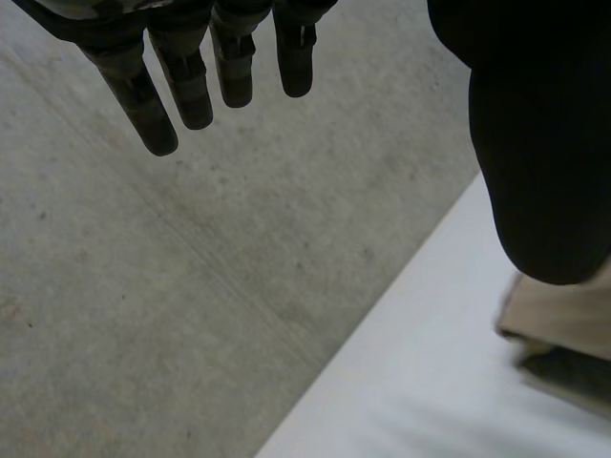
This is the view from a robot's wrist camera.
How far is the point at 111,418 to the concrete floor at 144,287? approx. 19.0 cm
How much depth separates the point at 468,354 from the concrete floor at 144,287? approx. 21.9 cm
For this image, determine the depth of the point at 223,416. approx. 57.7 cm
